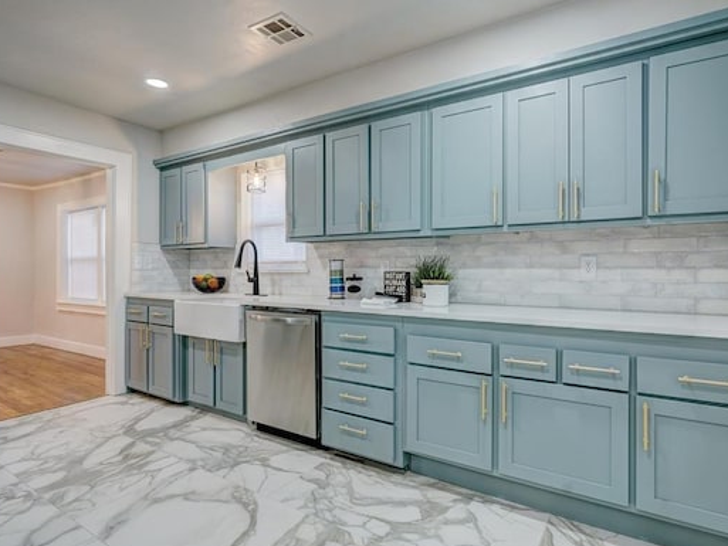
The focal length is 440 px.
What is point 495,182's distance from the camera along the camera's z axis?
249cm

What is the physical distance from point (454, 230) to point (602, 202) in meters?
0.80

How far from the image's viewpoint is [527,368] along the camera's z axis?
6.81 ft

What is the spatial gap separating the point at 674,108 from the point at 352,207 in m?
1.90

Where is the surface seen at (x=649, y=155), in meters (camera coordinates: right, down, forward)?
(1.36, -0.56, 2.07)

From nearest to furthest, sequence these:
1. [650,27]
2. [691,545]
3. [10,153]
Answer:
[691,545]
[650,27]
[10,153]

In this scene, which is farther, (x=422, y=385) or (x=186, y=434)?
(x=186, y=434)

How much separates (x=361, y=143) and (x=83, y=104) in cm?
270

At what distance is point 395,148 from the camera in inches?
114

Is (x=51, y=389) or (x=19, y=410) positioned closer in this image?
(x=19, y=410)

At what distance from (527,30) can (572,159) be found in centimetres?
88

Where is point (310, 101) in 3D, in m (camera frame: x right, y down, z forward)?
(-0.43, -1.38, 3.54)

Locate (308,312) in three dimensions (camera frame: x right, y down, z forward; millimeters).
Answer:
(-366, 266, 2904)

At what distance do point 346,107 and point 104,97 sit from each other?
2.16m

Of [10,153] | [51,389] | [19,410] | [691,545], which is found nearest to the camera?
[691,545]

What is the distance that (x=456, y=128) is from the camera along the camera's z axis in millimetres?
2632

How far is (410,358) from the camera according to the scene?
2449 millimetres

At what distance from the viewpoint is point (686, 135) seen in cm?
199

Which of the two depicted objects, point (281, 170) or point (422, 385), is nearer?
point (422, 385)

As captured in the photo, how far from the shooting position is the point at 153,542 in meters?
1.87

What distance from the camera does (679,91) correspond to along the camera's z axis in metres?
2.01

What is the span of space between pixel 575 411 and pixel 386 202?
1.68 m

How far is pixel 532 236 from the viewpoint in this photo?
8.79ft
